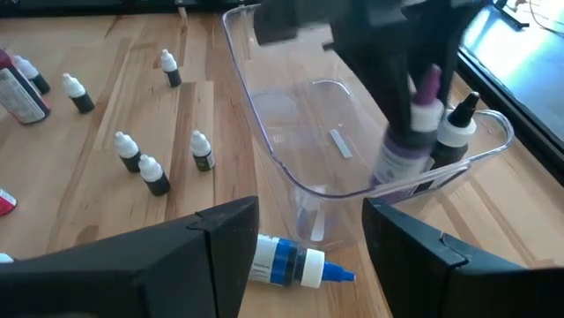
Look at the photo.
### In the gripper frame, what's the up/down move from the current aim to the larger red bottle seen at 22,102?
up by 0.6cm

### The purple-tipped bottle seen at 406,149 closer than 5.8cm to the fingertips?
nope

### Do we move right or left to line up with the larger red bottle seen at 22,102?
left

